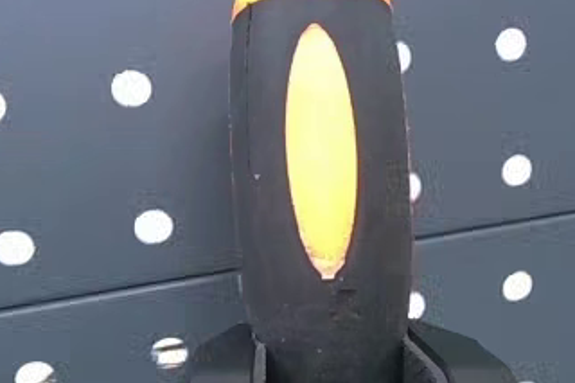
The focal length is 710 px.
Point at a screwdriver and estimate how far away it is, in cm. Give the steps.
Position in the image: (320, 168)
Edge pixels: (253, 325), (405, 319)
Apparent span = sqrt((405 - 253)**2 + (325 - 319)**2) = 152 px
True span ~ 2.0 cm
Depth = focal length * true span / apparent span = 710 * 2.0 / 152 = 9.3 cm
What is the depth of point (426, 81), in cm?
14.2
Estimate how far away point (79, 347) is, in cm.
13.3
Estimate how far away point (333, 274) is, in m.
0.09
